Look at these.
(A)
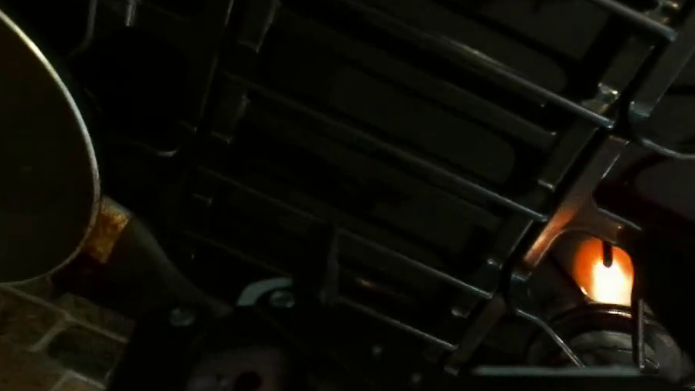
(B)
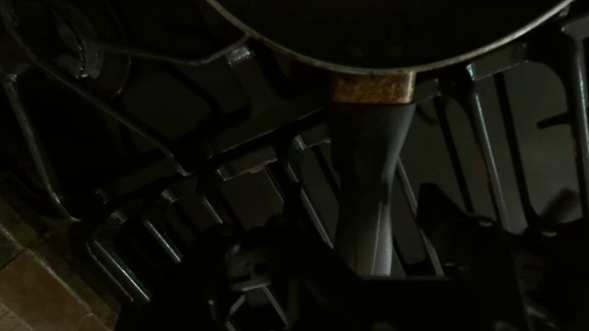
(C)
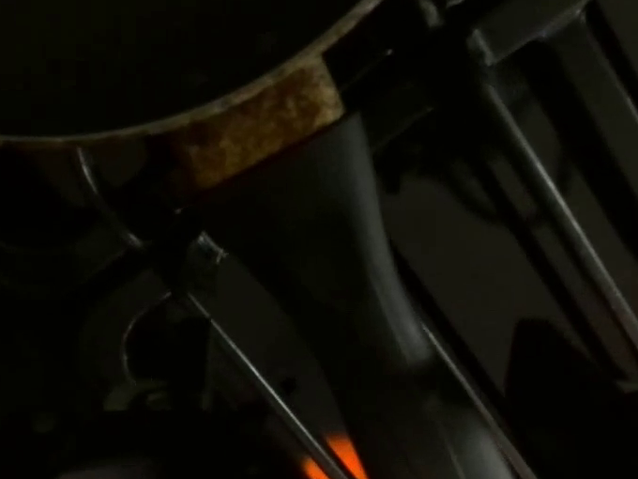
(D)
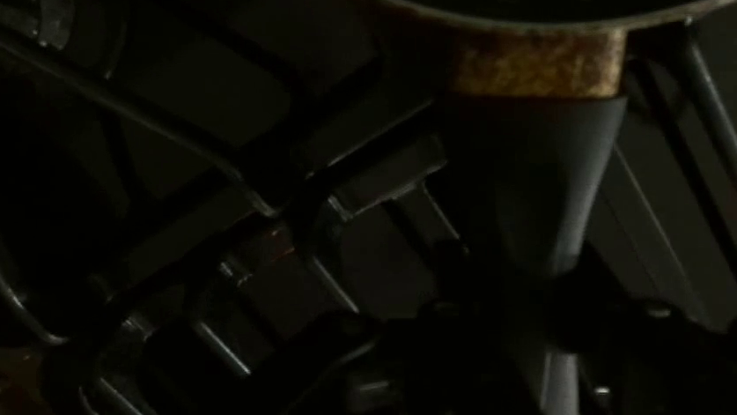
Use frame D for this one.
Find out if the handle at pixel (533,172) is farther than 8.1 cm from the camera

Yes.

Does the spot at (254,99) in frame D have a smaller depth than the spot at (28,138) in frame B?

No.

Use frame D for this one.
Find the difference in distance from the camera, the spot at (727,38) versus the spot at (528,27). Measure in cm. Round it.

14

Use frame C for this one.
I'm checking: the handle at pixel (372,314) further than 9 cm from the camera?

Yes.

